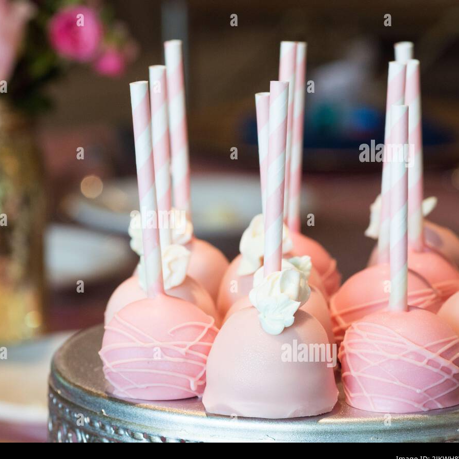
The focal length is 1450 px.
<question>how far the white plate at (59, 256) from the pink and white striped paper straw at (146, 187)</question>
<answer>53.8 centimetres</answer>
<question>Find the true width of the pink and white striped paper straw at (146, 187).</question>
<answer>0.5 centimetres</answer>
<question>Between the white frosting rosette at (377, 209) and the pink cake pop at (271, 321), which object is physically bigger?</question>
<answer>the pink cake pop</answer>
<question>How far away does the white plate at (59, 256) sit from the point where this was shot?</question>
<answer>104.9 centimetres</answer>
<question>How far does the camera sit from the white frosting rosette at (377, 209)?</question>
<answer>59.0 centimetres</answer>
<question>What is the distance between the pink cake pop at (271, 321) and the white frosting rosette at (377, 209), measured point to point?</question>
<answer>11.2 centimetres</answer>
